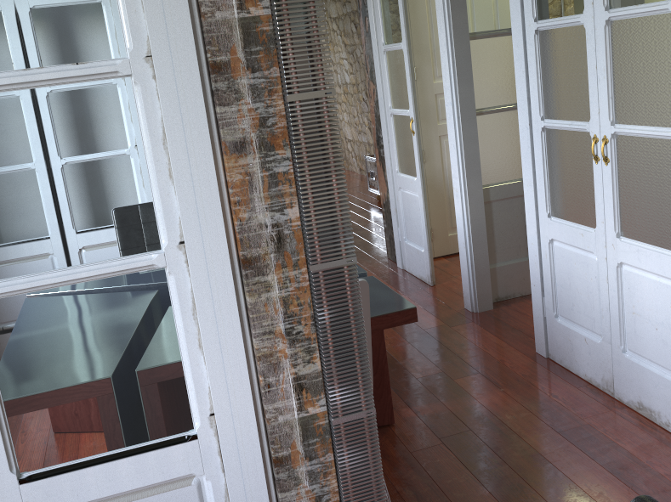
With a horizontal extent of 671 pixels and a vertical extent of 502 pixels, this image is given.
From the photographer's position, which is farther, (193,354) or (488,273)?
(488,273)

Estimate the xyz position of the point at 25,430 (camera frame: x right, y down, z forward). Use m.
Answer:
(-0.69, 0.40, 1.72)

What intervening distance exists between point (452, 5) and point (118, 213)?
114 inches

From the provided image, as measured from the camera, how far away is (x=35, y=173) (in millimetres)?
1618

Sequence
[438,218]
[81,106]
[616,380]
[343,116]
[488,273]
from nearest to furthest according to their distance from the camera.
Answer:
[81,106]
[616,380]
[488,273]
[438,218]
[343,116]

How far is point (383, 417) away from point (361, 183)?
6512mm

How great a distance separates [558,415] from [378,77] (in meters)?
2.89

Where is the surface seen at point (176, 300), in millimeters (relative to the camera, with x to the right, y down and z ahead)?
(-366, 113, 1751)

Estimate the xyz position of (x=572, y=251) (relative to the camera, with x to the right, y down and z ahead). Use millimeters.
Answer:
(1058, 0, 3334)

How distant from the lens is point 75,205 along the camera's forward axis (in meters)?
1.65

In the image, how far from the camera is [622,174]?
2.89 meters

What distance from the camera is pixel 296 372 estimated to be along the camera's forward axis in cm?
184

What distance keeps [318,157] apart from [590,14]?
168cm

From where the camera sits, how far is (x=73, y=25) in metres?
1.58

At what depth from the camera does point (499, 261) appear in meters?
4.57

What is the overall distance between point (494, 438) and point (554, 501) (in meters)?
0.48

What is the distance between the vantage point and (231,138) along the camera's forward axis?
168 centimetres

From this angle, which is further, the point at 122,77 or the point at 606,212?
the point at 606,212

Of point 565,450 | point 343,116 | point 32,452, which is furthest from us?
point 343,116

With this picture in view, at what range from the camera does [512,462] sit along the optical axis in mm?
2861

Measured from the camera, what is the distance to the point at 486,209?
447 centimetres

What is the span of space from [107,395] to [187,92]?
72cm
